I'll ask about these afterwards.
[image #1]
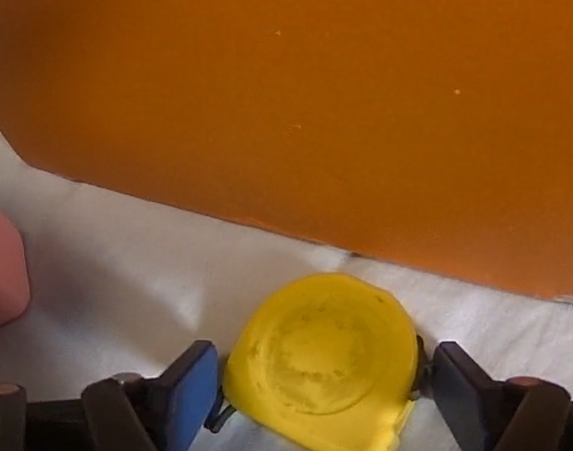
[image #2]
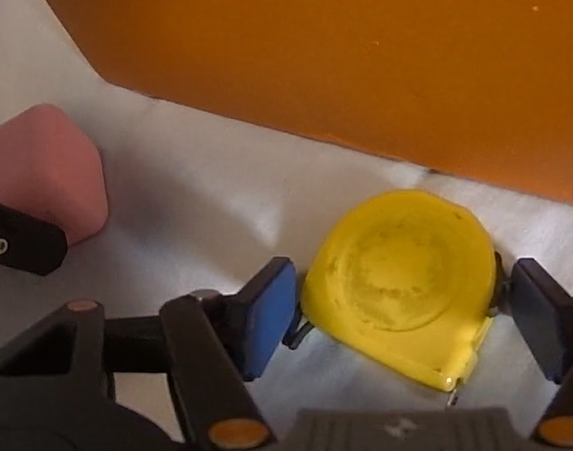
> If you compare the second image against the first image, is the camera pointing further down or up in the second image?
down
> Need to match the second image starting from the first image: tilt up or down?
down
